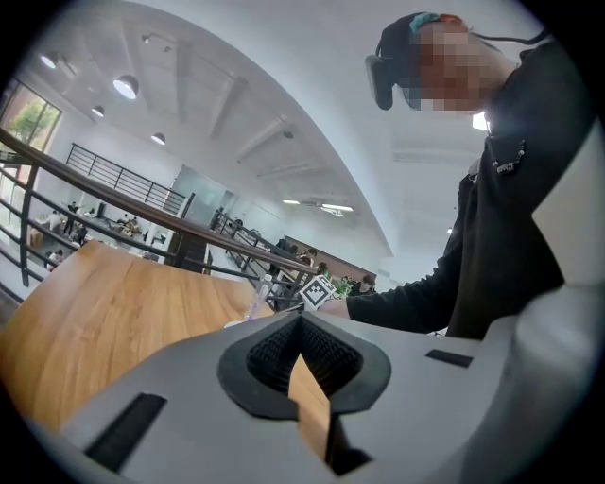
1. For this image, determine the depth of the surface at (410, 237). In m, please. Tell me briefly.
About 3.36 meters.
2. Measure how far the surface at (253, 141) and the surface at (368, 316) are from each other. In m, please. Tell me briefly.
Best guess: 4.63 meters.
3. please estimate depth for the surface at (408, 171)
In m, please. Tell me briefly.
2.05 meters from the camera.
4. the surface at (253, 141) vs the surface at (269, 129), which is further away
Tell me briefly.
The surface at (253, 141) is deeper.
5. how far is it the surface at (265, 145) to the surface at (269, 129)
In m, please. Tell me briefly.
Just about 0.66 meters.
